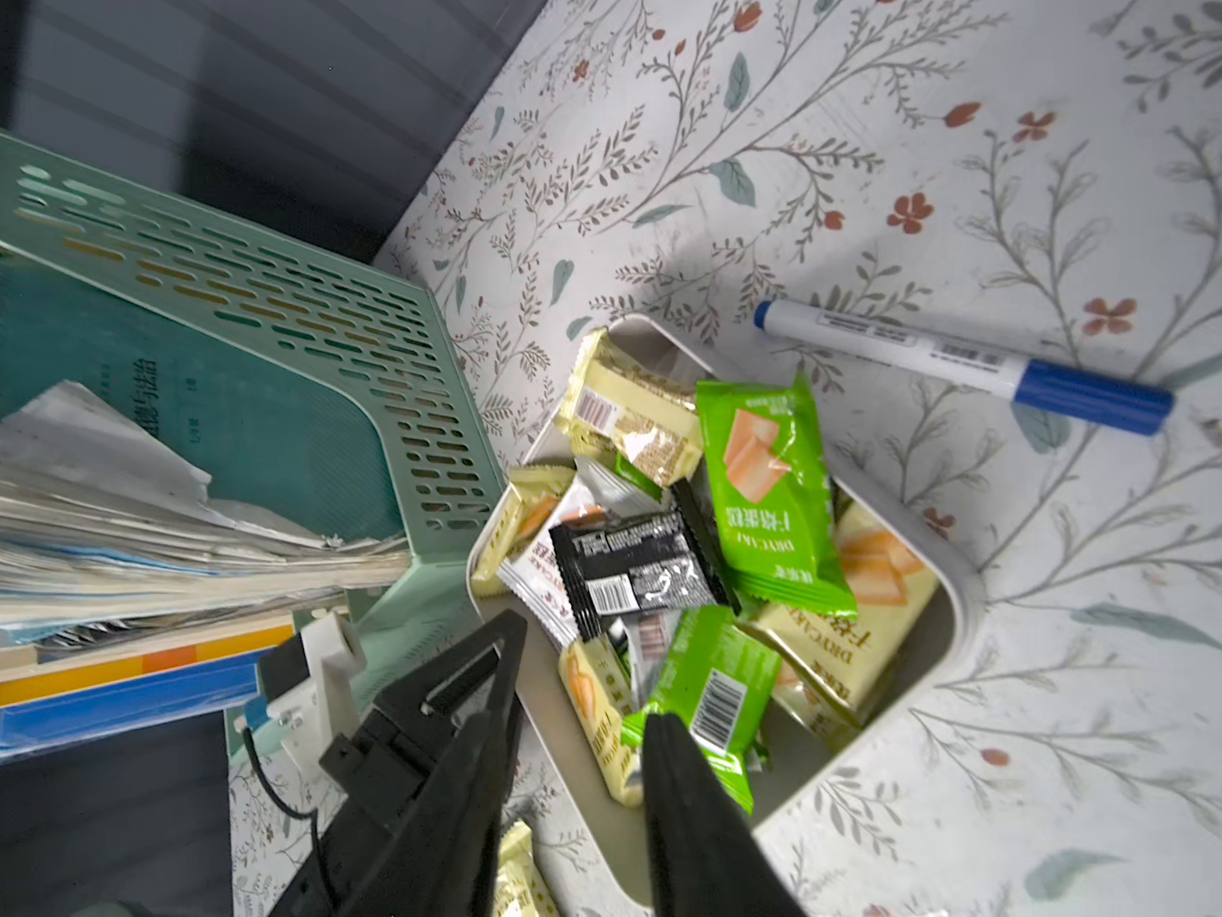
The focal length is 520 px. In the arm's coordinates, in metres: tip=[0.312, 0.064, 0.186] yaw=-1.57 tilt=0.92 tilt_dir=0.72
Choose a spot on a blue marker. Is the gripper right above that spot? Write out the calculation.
Blue marker: pixel (1031, 382)
Spot straight below the gripper: (811, 643)
Error right in the picture ≈ 0.070 m
Error up in the picture ≈ 0.086 m
Picture right, in the arm's axes = (cos(yaw), sin(yaw)) = (cos(-1.57), sin(-1.57)) = (0.001, -1.000)
Picture up, in the arm's axes = (-sin(yaw), cos(yaw)) = (1.000, 0.001)
Move = error right × picture right + error up × picture up = 0.070 × (0.001, -1.000) + 0.086 × (1.000, 0.001) = (0.086, -0.070) m
Goal = tip + move = (0.312, 0.064) + (0.086, -0.070) = (0.398, -0.006) m
Distance to move = √(0.086² + (-0.070)²) = 0.111 m
Lined up (within 0.02 m)? 0.111 ≥ 0.02, so no
